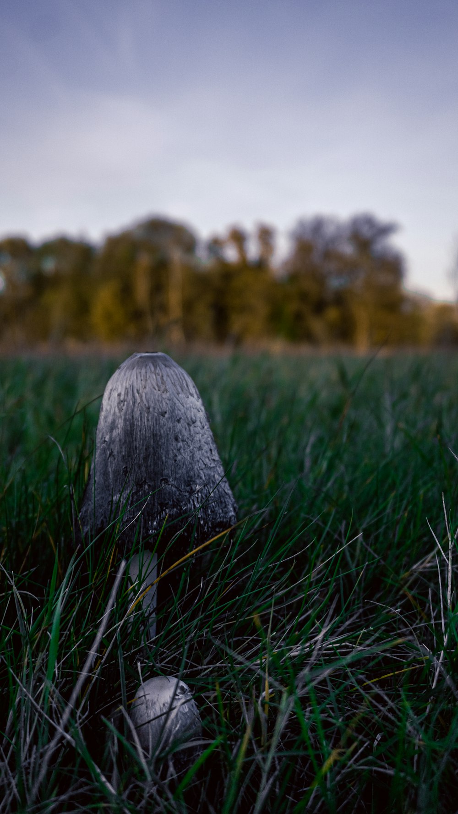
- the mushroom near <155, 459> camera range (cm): 21
